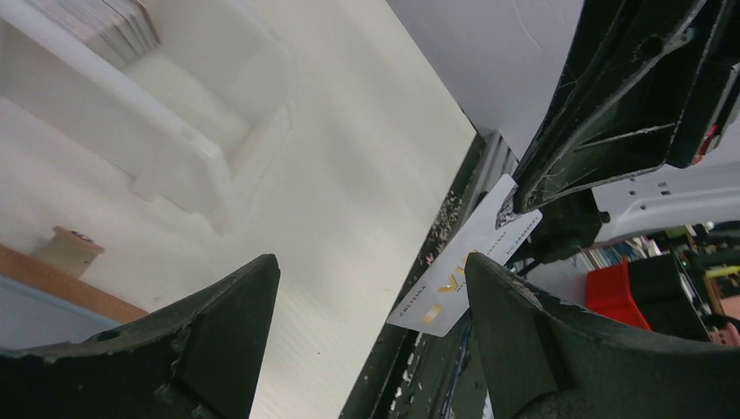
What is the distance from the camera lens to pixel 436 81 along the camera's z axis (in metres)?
0.613

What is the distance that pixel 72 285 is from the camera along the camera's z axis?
190mm

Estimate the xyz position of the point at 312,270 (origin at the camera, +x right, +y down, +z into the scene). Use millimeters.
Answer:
(-52, 48, 308)

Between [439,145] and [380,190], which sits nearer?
[380,190]

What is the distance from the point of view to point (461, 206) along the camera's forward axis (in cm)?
52.3

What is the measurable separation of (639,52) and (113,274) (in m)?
0.278

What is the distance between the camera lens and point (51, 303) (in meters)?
0.162

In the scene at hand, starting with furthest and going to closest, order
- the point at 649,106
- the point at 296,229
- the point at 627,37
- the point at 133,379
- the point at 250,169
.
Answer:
1. the point at 296,229
2. the point at 250,169
3. the point at 649,106
4. the point at 627,37
5. the point at 133,379

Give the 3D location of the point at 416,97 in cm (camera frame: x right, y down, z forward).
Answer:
(5.9, -16.4, 54.5)

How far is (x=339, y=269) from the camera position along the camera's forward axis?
328 millimetres

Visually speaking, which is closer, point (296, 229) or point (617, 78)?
point (617, 78)

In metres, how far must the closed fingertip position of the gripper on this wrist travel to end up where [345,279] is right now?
0.186

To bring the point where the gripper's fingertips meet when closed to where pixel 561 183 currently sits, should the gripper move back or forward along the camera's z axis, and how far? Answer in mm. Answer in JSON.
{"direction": "forward", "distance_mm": 27}

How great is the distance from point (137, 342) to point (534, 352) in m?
0.079

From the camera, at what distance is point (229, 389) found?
97 mm

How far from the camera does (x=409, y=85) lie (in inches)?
21.29

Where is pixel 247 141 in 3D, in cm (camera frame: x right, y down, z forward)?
(-10.0, -5.4, 29.2)

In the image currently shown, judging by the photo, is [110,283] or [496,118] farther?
[496,118]

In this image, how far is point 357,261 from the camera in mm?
347

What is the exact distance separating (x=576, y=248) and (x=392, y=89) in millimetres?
297

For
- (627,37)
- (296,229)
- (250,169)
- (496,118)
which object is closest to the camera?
(627,37)

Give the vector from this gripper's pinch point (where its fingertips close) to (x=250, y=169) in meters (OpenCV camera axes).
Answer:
(-0.083, -0.046, 0.105)

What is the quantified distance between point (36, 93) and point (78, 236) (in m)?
0.084

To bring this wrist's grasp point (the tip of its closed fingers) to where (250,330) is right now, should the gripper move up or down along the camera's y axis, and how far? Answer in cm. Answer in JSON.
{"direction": "down", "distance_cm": 1.7}

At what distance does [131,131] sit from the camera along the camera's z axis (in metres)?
0.192

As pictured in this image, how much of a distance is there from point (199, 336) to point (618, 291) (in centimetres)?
77.9

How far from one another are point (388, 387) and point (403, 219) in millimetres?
173
